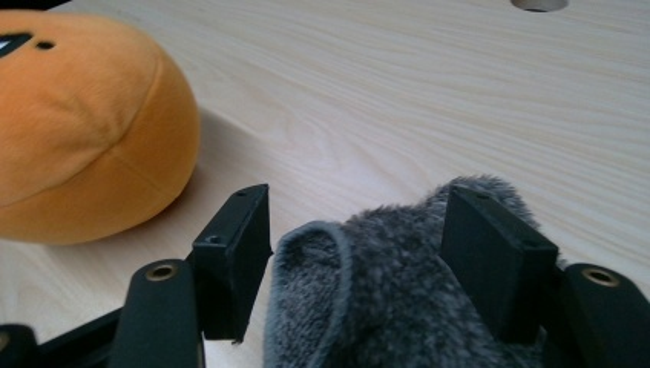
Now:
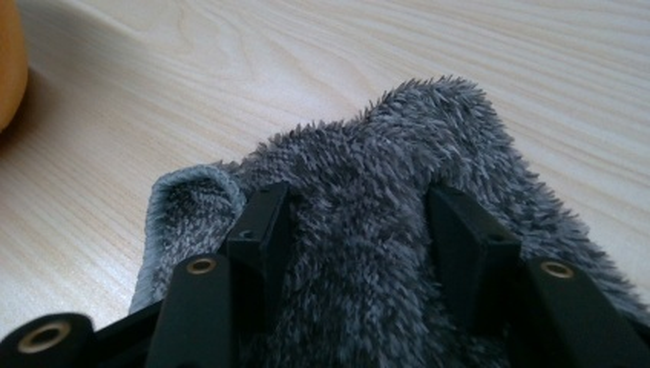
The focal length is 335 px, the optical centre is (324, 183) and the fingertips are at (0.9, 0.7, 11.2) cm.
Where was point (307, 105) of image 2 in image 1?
[380, 191]
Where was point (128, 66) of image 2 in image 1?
[251, 157]
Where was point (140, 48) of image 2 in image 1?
[259, 144]
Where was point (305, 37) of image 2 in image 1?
[379, 140]
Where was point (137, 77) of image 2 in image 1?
[258, 165]
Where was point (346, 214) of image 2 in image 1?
[412, 272]
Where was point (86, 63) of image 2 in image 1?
[224, 154]
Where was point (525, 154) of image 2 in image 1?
[553, 238]
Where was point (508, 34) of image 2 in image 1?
[539, 142]
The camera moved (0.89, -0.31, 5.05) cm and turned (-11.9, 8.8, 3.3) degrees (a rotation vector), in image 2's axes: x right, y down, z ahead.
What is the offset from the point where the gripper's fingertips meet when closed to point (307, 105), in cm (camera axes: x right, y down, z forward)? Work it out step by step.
Same point in image 1: (380, 191)
Lens distortion: small
With the camera's turn undone = (380, 191) rotated by (11.9, -8.8, -3.3) degrees = (327, 119)
Disparity in x = 327 - 307 = 20 px
Pixels from centre = 327 - 324 = 3 px
Depth = (focal length · move right - pixels from centre · move ahead) / disparity = (335 · 0.89 - 3 · 5.05) / 20 = (298.15 - 15.15) / 20 = 283 / 20 = 14.2 cm
Right of the camera = (x - centre x) · depth / focal length = (307 - 324) · 14.2 / 335 = -0.7 cm
Down from the camera = (y - centre y) · depth / focal length = (105 - 183) · 14.2 / 335 = -3.3 cm
From the fingertips = (right, down, depth) - fingertips = (-0.7, -3.3, 14.2) - (0.9, 0.7, 11.2) = (-1.6, -4.0, 3.0) cm
Between the fingers? no
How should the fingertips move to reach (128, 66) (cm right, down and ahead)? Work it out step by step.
Same point in image 1: (251, 157)
Lens distortion: small
With the camera's turn undone = (251, 157) rotated by (11.9, -8.8, -3.3) degrees = (187, 88)
Disparity in x = 187 - 128 = 59 px
Pixels from centre = 187 - 324 = -137 px
Depth = (focal length · move right - pixels from centre · move ahead) / disparity = (335 · 0.89 - (-137) · 5.05) / 59 = (298.15 - (-691.85)) / 59 = 990 / 59 = 16.8 cm
Right of the camera ≈ -10.0 cm
Down from the camera ≈ -5.9 cm
From the fingertips = (right, down, depth) - fingertips = (-10.0, -5.9, 16.8) - (0.9, 0.7, 11.2) = (-10.9, -6.6, 5.6) cm
Between the fingers? no
